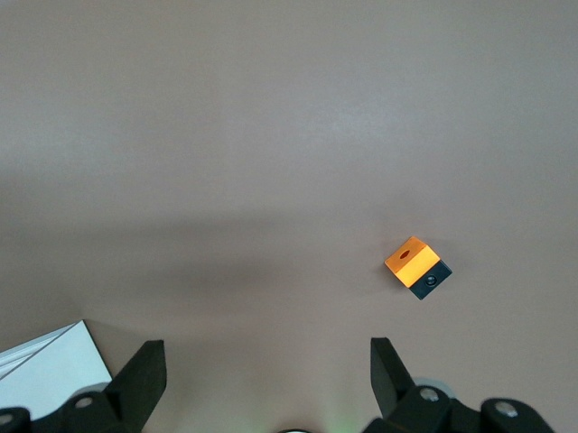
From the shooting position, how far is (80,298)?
0.671 m

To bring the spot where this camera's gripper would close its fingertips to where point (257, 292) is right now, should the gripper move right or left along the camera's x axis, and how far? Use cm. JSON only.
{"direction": "left", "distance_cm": 5.3}

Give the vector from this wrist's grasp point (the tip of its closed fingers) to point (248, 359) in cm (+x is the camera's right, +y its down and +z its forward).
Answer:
(-7.3, 22.0, 52.5)

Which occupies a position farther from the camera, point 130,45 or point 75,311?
point 75,311

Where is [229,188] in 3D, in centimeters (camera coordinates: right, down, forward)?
(-11.1, -5.4, 63.2)

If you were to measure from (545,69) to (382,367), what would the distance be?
68.0 centimetres

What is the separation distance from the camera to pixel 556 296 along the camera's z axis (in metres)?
0.655

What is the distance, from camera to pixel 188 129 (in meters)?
0.616

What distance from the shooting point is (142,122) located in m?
0.615

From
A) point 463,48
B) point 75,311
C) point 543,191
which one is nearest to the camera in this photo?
point 463,48

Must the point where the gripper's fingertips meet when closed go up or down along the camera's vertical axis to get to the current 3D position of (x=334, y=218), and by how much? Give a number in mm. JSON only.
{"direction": "up", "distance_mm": 58}

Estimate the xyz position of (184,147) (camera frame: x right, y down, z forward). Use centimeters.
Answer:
(-19.0, -12.6, 62.2)

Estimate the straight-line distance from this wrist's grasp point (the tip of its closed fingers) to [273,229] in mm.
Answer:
482

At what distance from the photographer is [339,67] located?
0.593 meters

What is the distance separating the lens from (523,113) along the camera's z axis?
60.0 centimetres

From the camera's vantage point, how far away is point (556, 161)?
61.3 centimetres

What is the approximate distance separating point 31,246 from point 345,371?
2.135 ft

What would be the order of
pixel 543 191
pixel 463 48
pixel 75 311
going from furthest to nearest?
1. pixel 75 311
2. pixel 543 191
3. pixel 463 48

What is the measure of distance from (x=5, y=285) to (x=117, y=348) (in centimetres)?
24.5

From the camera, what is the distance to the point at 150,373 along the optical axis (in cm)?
13.4

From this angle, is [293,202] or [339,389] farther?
[339,389]

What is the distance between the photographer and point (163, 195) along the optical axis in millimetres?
637

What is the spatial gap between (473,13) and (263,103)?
1.245 ft

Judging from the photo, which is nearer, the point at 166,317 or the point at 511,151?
the point at 511,151

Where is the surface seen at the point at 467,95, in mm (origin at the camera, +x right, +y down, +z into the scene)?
(303, -212, 597)

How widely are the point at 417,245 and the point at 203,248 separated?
15.14 inches

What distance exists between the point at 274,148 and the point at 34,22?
45.8 centimetres
